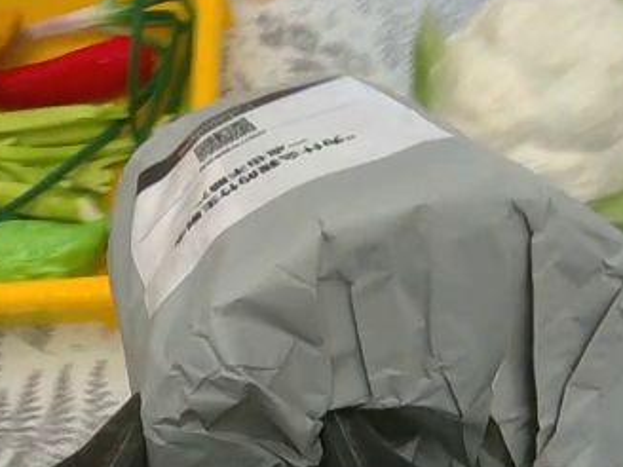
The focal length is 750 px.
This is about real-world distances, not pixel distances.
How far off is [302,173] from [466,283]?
33 millimetres

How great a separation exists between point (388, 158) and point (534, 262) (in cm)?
3.0

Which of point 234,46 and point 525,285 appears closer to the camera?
point 525,285

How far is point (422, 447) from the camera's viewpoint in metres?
0.13

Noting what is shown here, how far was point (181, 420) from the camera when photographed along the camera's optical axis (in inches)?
4.35

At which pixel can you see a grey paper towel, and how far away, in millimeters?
(397, 306), 120 millimeters

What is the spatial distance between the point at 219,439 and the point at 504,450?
51 millimetres

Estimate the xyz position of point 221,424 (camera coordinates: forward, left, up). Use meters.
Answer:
(0.112, 0.014, -0.029)

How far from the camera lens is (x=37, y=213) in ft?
1.32

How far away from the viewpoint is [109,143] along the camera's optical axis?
42.5 centimetres

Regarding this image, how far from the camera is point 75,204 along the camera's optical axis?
0.40 meters

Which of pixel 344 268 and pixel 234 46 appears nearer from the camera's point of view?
pixel 344 268

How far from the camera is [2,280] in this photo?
0.37 metres

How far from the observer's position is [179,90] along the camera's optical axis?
43.9 cm

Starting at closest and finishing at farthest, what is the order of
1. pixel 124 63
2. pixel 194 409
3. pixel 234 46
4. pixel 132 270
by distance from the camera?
pixel 194 409
pixel 132 270
pixel 124 63
pixel 234 46

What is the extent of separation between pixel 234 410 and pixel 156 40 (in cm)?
38.6

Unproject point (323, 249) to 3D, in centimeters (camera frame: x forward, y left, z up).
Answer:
(11.5, -0.2, -0.3)

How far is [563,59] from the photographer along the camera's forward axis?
33.0cm
